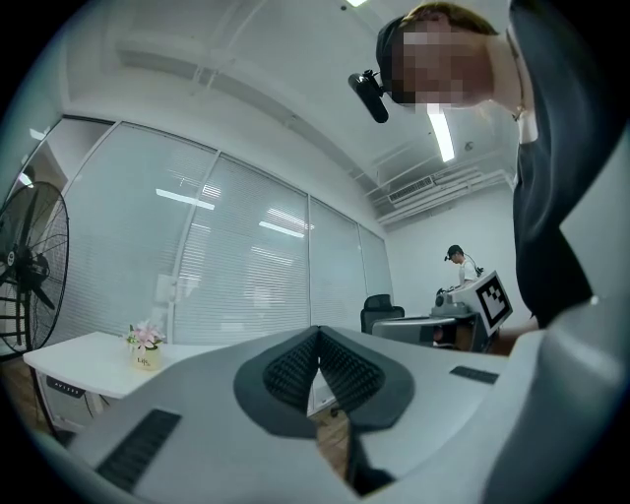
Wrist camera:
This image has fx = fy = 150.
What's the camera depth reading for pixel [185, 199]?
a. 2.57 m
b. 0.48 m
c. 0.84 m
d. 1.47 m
c.
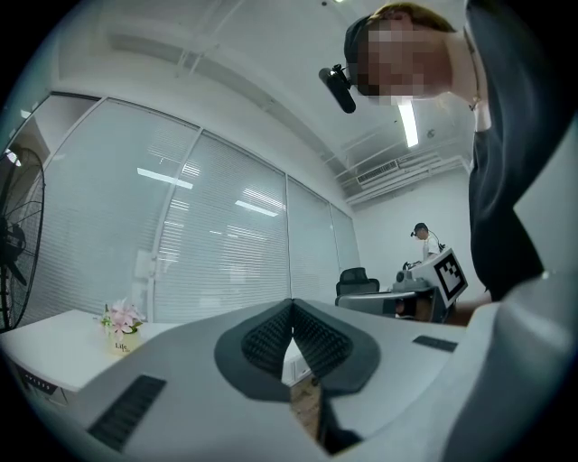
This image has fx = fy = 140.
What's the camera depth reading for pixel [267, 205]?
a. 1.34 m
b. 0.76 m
a.
